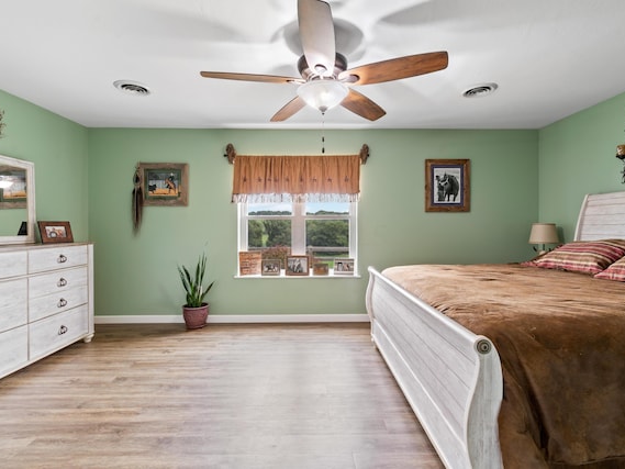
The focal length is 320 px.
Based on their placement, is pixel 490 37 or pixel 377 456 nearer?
pixel 377 456

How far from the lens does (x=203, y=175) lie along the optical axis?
3.87m

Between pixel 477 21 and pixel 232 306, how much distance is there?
3476 mm

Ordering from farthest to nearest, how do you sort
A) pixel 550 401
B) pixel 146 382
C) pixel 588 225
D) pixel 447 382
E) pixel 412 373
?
pixel 588 225 → pixel 146 382 → pixel 412 373 → pixel 447 382 → pixel 550 401

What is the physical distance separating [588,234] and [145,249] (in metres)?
4.70

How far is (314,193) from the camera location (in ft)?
12.6

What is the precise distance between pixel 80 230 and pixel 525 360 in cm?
434

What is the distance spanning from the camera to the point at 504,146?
12.7 ft

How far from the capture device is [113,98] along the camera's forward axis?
2.96 m

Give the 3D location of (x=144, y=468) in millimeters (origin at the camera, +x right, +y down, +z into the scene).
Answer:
(-809, 1127, 1568)

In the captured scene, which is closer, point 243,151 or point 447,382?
point 447,382

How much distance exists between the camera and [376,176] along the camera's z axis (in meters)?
3.87

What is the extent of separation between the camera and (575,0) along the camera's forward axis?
1.66 meters

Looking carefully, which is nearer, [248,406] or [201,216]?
[248,406]

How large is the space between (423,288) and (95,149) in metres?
3.98

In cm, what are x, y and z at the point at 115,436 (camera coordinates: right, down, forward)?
(-109, 112, 181)

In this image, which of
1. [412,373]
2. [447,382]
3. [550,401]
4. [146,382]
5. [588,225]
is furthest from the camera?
[588,225]

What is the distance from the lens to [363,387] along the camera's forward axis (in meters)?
2.30

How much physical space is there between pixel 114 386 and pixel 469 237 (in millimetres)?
3822

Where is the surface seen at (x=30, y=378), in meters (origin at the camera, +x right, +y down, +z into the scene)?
(-2.16, 1.10, 2.50)

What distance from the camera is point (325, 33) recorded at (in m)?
1.56

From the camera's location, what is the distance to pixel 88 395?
2.24m

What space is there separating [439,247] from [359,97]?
238 centimetres
